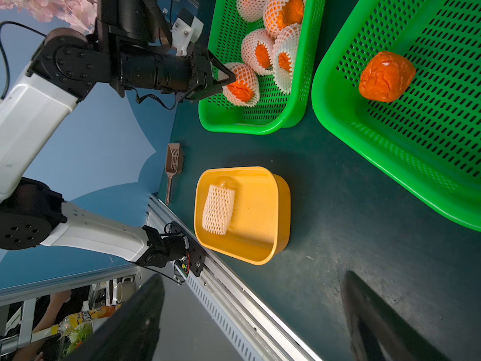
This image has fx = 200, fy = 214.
Operator: Distance the end effector must still advance to draw level with the green basket at (451, 140)? (in metres)
Robot: 0.184
Operator: in gripper frame, up/down to the orange at (388, 74)? (in metres) Use signs: + is down.
Robot: -0.075
Operator: The green basket at (451, 140) left of the gripper?
Robot: nope
Operator: Question for the scene: gripper goes 0.1 meters ahead in its facing direction — is the orange at (388, 74) still beyond it?
Robot: yep
Operator: Need the left-right offset of the orange at (388, 74) wrt the fingertips. (in metres) Positive means right.
Robot: 0.174
